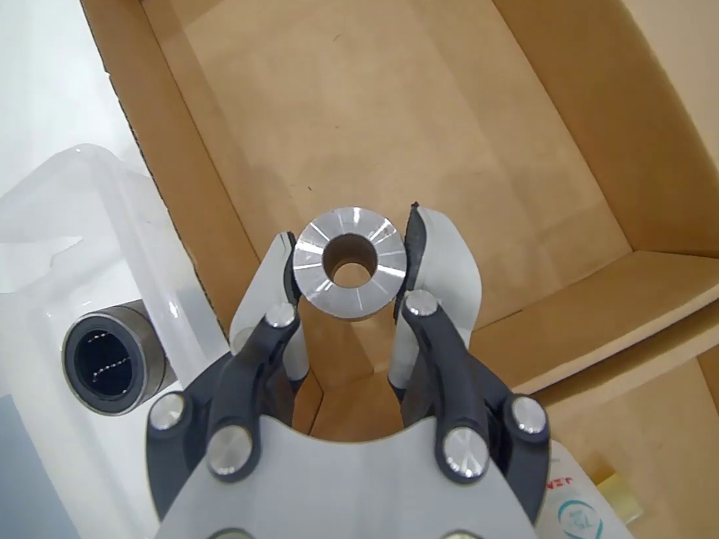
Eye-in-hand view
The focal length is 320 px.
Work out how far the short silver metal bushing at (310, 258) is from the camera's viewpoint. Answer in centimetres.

10.8 centimetres.

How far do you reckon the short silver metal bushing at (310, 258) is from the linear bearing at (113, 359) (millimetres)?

139 millimetres.

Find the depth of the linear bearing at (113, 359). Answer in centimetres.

16.3 centimetres.

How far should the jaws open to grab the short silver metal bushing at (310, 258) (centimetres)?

3.8 centimetres.

